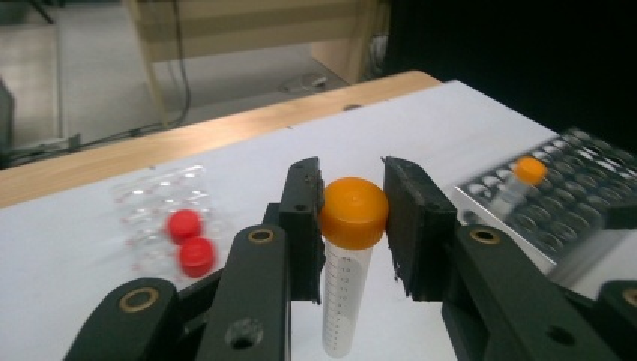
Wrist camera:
[request] whats closer to the camera point 415,92 or point 208,131
A. point 208,131
B. point 415,92
[reply] A.
[request] Point 310,269 is how far from the camera?
A. 75 cm
B. 8 cm
C. 17 cm
D. 36 cm
[reply] B.
[request] Work out how far point 310,269 is from point 415,92.
A. 36 cm
B. 60 cm
[reply] B.
[request] which one is more distant point 185,298 or point 223,224
A. point 185,298
B. point 223,224
[reply] B.
[request] Could you work out the distance between point 185,298 and point 208,131?
A. 90 cm
B. 47 cm
[reply] B.
[request] How far is point 111,306 from point 223,224?
A. 17 cm
B. 54 cm
C. 30 cm
[reply] C.
[request] Give the depth of point 111,306 relative to the camera.
A. 6 cm
B. 9 cm
[reply] A.
